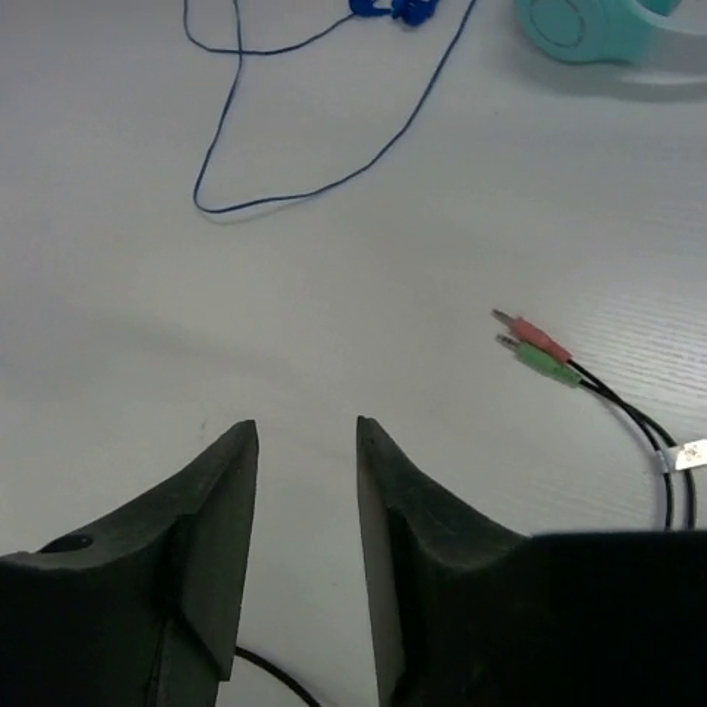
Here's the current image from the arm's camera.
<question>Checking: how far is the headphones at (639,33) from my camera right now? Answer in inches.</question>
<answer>about 11.2 inches</answer>
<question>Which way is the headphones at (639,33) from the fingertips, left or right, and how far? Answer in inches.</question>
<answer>right by 6.3 inches</answer>
